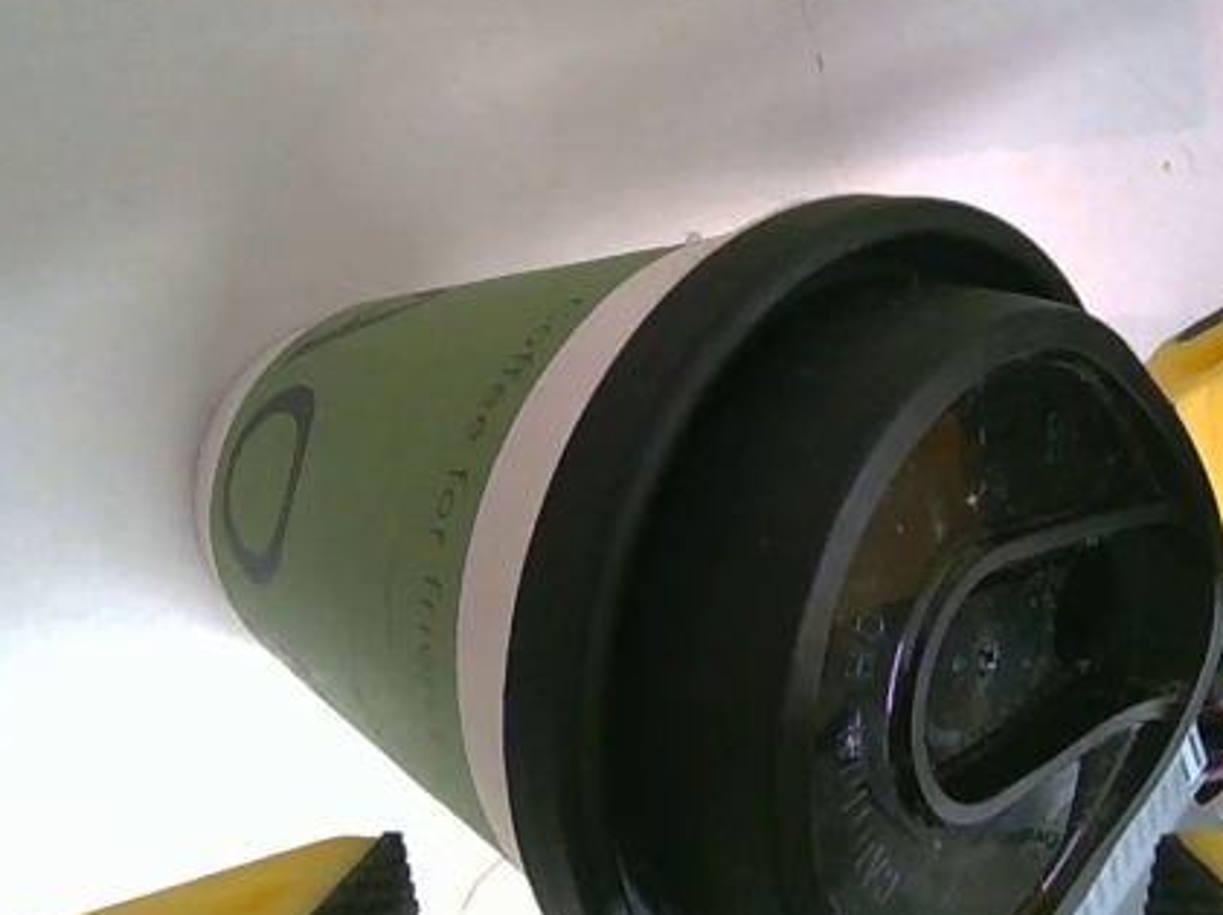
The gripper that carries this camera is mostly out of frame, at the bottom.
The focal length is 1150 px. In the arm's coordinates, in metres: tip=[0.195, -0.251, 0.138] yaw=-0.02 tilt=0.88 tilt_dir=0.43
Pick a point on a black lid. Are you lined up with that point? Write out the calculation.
Black lid: pixel (907, 625)
Going straight down, the gripper lands at: (776, 891)
Offset right in the image ≈ 0.014 m
Offset up in the image ≈ 0.020 m
Image right, in the arm's axes = (cos(yaw), sin(yaw)) = (cos(-0.02), sin(-0.02)) = (1.000, -0.020)
Image up, in the arm's axes = (-sin(yaw), cos(yaw)) = (0.020, 1.000)
Move = offset right * image right + offset up * image up = 0.014 * (1.000, -0.020) + 0.020 * (0.020, 1.000) = (0.014, 0.020) m
Target = tip + move = (0.195, -0.251) + (0.014, 0.020) = (0.209, -0.231) m
Distance to move = sqrt(0.014^2 + 0.020^2) = 0.024 m
Lined up (within 0.02 m)? 0.024 >= 0.02, so no
